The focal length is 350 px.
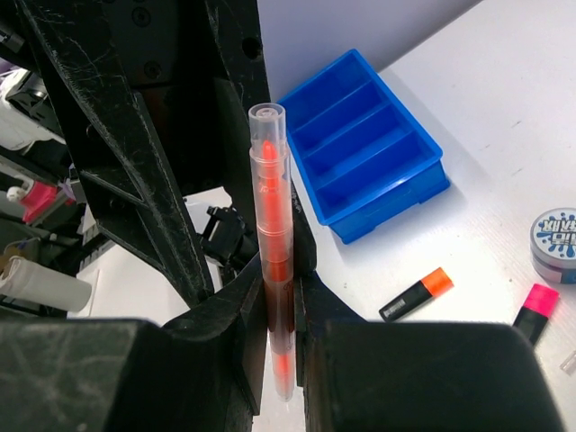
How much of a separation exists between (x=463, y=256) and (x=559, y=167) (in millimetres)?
175

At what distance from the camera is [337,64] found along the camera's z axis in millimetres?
700

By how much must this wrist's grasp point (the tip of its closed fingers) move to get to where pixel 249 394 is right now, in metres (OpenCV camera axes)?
(-0.006, 0.027, -0.061)

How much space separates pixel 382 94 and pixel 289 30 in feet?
0.766

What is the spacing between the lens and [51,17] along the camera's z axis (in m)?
0.101

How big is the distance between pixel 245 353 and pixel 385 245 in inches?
19.28

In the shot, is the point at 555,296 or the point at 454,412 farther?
the point at 555,296

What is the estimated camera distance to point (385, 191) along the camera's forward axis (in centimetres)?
49.6

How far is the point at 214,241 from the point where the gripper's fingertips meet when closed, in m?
0.421

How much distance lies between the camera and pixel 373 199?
19.66 inches

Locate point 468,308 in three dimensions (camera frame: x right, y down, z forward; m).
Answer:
(0.219, 0.120, 0.445)

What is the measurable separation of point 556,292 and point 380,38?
59.5 centimetres

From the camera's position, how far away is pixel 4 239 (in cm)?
219.3

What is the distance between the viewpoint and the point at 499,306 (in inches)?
16.84

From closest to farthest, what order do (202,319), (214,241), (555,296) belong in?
(202,319)
(555,296)
(214,241)

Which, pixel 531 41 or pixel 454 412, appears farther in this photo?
pixel 531 41

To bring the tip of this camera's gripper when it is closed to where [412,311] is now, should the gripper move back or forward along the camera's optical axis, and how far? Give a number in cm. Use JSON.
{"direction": "forward", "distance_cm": 32.9}

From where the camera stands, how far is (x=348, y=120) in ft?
2.315

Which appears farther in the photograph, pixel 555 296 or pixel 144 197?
pixel 555 296

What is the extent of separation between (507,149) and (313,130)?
1.118ft

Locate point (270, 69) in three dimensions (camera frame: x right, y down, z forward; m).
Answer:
(-0.053, -0.299, 0.733)

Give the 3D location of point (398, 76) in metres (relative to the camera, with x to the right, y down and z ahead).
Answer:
(0.207, -0.276, 0.712)

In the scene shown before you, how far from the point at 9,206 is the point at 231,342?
213.9cm

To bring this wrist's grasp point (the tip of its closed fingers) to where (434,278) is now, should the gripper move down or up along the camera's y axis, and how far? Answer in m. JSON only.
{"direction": "down", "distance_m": 0.068}

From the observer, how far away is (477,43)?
0.648 meters

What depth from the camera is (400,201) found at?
53.1 cm

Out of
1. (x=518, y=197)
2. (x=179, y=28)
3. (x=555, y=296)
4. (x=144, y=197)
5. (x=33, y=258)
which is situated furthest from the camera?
(x=33, y=258)
